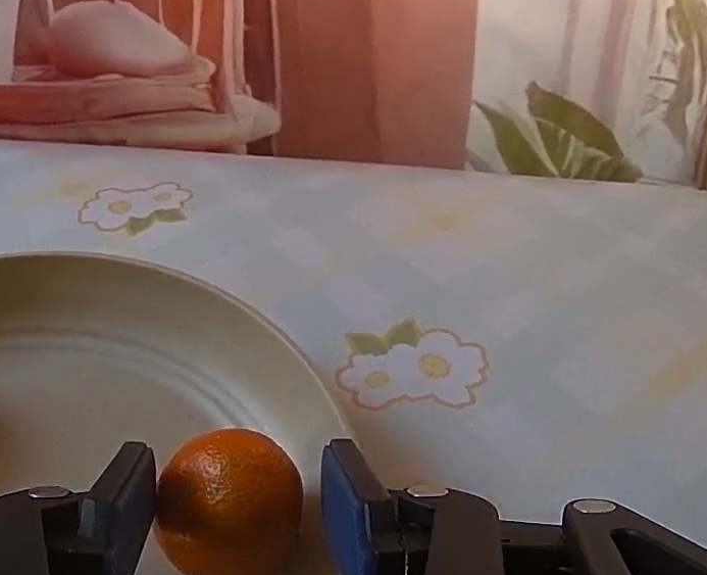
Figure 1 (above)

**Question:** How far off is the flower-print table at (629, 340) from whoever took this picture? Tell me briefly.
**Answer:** About 24.3 centimetres from the camera.

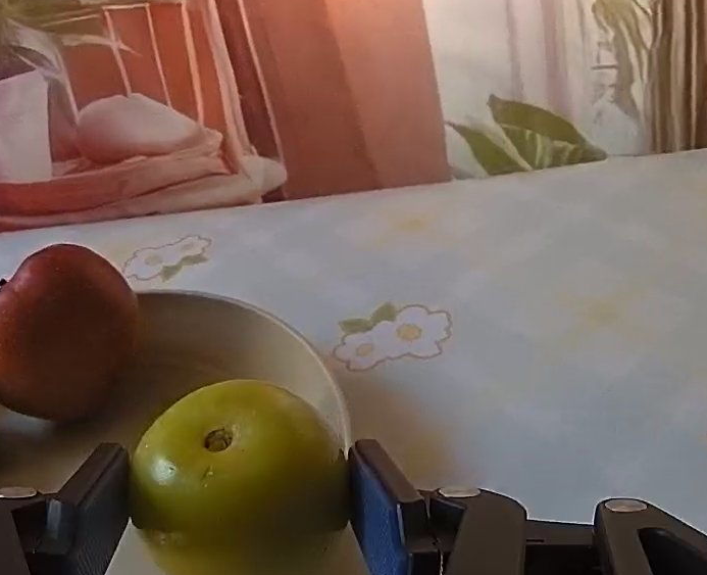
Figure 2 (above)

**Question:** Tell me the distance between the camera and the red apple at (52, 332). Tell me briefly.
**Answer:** Roughly 24.5 centimetres.

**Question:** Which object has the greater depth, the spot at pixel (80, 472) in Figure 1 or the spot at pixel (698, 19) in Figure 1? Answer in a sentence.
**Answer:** The spot at pixel (698, 19) in Figure 1 sits farther back.

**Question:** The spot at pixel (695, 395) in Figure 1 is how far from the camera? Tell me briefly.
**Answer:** 22.4 centimetres or so.

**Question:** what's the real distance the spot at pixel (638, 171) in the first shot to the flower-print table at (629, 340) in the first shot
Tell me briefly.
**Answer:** Around 21.6 centimetres.

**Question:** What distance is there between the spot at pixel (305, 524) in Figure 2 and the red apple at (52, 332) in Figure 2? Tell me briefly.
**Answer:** Roughly 15.4 centimetres in a straight line.

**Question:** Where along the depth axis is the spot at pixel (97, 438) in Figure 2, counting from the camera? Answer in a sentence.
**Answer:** I'd estimate 26.5 centimetres.

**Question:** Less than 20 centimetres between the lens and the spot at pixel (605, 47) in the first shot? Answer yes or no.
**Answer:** no

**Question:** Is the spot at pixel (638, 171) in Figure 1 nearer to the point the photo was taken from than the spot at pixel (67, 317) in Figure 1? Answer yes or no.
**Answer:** no

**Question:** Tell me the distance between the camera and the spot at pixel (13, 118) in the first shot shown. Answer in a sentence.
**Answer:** It's roughly 44.6 centimetres from the lens.

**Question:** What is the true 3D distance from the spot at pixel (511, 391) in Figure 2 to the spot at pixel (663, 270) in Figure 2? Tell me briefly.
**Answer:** Around 9.2 centimetres, point to point.

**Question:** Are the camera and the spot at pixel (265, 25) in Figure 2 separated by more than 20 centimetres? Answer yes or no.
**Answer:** yes

